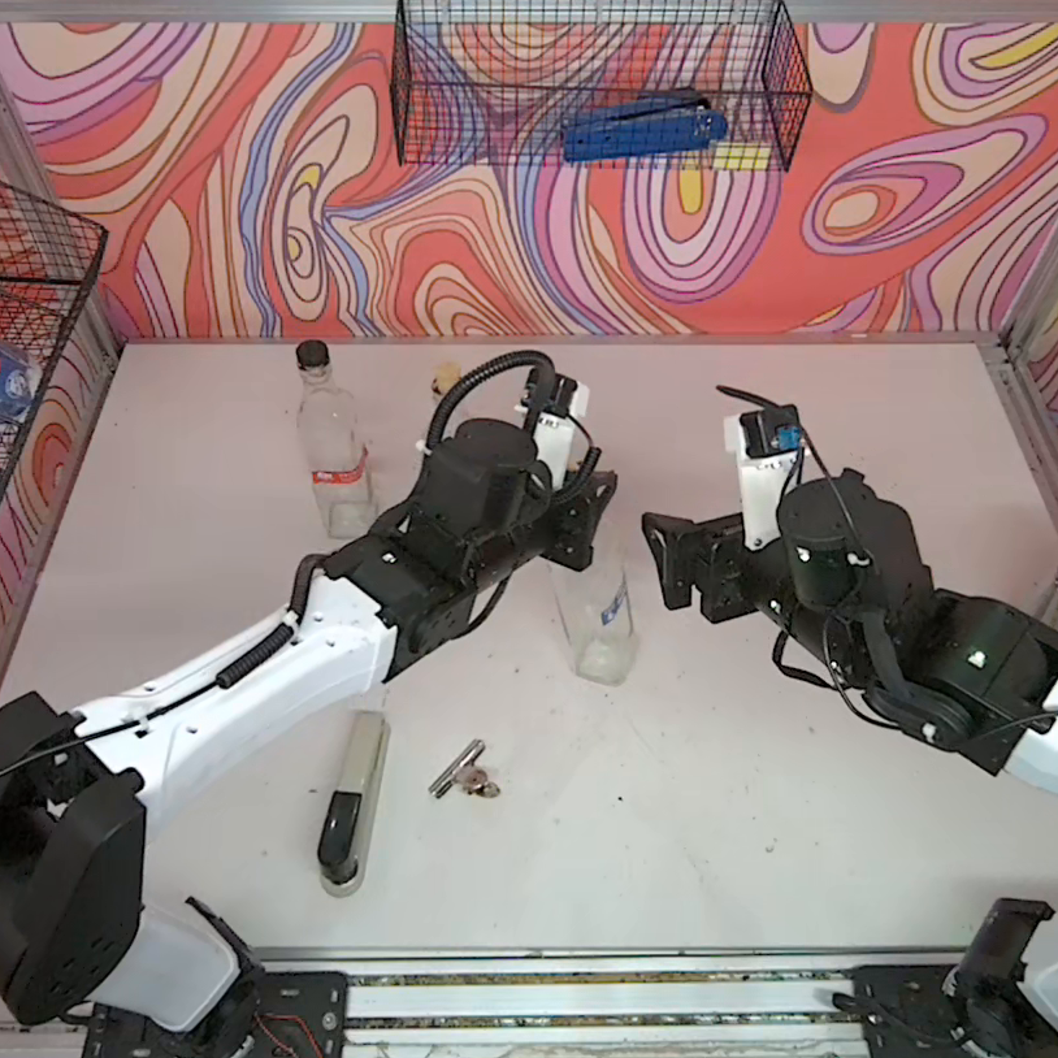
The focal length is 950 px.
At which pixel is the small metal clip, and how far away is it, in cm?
(463, 770), 87.3 cm
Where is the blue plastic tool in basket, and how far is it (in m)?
(689, 120), 0.879 m
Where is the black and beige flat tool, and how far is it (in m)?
(345, 836), 0.796 m
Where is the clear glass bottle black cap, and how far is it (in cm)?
(325, 411), 89.0 cm
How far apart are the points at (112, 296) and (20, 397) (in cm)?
46.1
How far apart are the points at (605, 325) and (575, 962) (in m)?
0.75
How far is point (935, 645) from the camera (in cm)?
52.9
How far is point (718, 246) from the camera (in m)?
1.17
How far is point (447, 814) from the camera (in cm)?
85.4
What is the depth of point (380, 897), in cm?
82.4
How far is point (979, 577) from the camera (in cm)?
103.4
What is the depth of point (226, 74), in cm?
99.1
